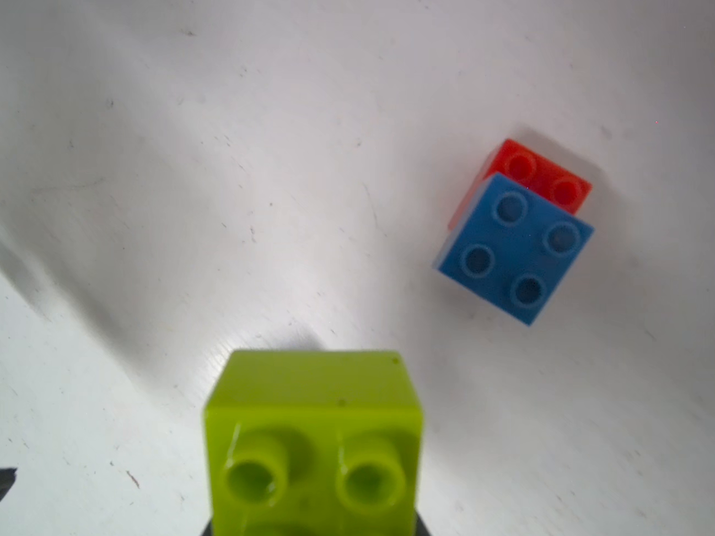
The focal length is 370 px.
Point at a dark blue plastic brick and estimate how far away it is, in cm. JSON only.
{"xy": [515, 243], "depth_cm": 11.1}
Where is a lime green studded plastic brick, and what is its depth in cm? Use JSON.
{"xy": [313, 420], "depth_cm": 6.1}
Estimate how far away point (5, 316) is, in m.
0.19
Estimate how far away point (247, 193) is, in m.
0.16
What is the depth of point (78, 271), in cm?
17.8
